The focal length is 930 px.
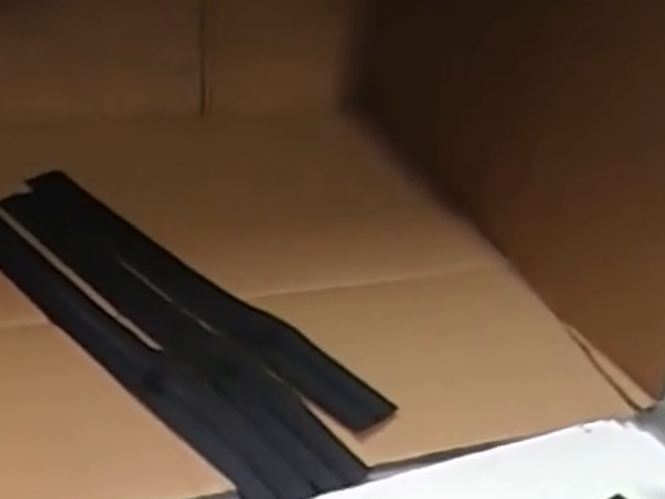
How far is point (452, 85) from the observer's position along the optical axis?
128.7 centimetres

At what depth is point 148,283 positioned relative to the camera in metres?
0.59

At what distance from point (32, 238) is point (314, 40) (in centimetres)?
55.6

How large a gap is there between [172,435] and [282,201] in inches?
11.74

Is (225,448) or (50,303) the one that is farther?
(50,303)

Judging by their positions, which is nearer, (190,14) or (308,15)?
(190,14)

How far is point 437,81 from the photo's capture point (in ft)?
4.21

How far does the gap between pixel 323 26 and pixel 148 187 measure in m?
0.37

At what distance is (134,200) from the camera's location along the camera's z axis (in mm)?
803

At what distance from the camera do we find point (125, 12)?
727 mm

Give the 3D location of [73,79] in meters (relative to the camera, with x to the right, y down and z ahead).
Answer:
(-0.213, -0.140, 0.767)

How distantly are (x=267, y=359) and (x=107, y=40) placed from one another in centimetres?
34.6

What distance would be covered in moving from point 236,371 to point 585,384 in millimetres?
194

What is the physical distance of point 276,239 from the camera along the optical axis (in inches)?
30.14

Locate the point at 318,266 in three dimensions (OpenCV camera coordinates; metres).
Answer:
(-0.011, 0.014, 0.765)

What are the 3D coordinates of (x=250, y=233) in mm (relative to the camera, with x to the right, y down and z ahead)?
(-68, -13, 772)

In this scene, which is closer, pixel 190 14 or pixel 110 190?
pixel 190 14

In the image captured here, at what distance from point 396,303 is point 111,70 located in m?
0.33

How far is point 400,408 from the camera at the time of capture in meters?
0.51

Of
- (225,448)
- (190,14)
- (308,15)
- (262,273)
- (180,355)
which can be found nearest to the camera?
(225,448)

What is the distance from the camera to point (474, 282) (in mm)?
621

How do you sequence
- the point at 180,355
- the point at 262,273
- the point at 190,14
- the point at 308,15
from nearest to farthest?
the point at 180,355 → the point at 190,14 → the point at 262,273 → the point at 308,15

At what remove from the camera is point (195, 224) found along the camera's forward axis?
0.79m
